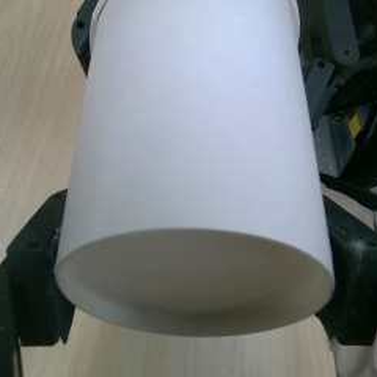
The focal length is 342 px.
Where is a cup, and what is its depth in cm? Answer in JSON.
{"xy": [197, 157], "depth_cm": 6.1}
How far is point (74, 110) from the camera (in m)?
0.22
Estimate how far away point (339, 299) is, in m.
0.07
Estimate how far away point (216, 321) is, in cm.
9.0
